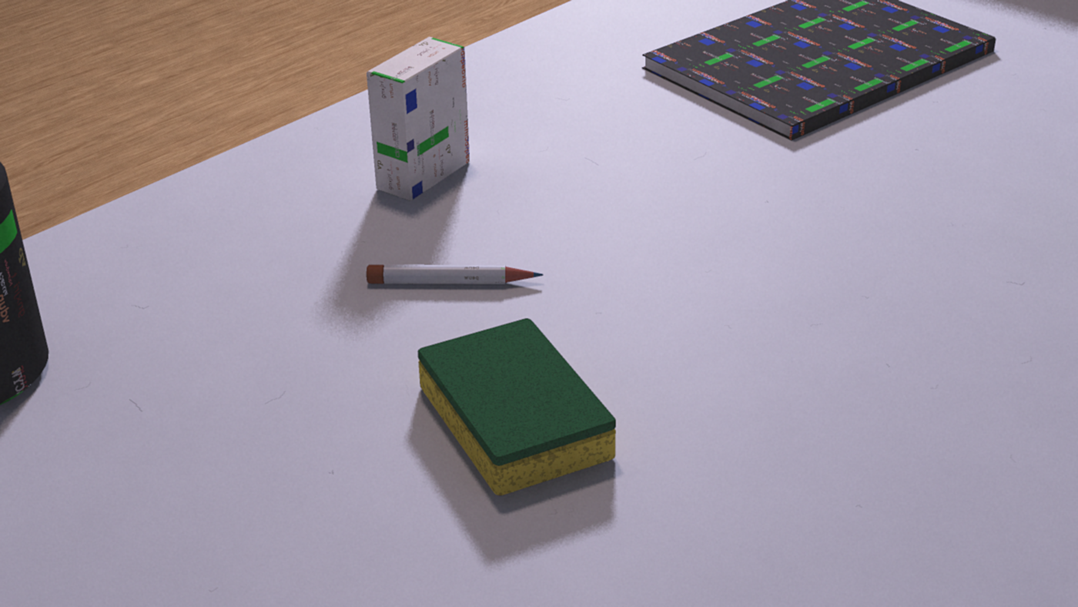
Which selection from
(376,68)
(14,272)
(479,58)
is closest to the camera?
(14,272)

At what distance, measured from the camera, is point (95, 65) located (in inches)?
129.96

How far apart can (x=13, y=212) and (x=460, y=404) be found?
0.259 meters

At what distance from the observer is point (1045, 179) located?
1.034 m

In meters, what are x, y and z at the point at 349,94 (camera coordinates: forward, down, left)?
(3.167, -0.432, 0.392)

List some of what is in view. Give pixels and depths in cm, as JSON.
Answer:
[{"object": "book", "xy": [816, 59], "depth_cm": 116.8}, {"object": "marker", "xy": [446, 274], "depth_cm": 93.0}]

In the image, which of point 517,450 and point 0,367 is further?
point 0,367

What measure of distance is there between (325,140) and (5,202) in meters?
0.327

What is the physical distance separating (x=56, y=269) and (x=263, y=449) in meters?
0.238

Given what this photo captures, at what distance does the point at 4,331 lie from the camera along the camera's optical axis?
0.819m

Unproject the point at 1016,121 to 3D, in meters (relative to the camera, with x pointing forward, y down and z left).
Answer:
(1.104, -0.131, -0.344)

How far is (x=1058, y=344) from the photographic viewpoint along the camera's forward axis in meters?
0.875

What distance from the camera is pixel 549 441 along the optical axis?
0.768 meters

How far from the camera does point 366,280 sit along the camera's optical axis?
3.092 ft

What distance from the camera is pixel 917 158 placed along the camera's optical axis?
1.061 meters

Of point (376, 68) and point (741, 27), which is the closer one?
point (376, 68)

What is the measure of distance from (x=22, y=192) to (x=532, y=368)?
88.65 inches

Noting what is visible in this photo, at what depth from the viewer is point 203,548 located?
0.745m
